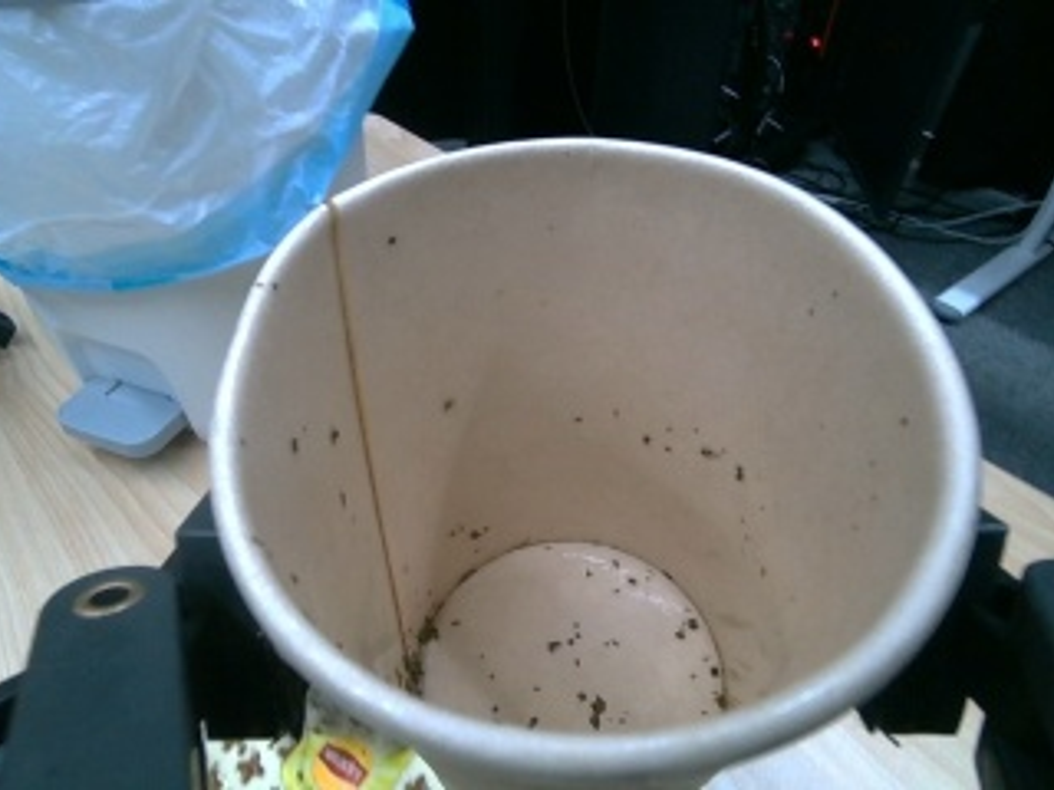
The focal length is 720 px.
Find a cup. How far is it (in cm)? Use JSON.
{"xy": [584, 495], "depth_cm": 16.0}
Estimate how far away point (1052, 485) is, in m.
1.215
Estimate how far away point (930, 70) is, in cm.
146.2
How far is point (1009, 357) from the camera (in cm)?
145.2
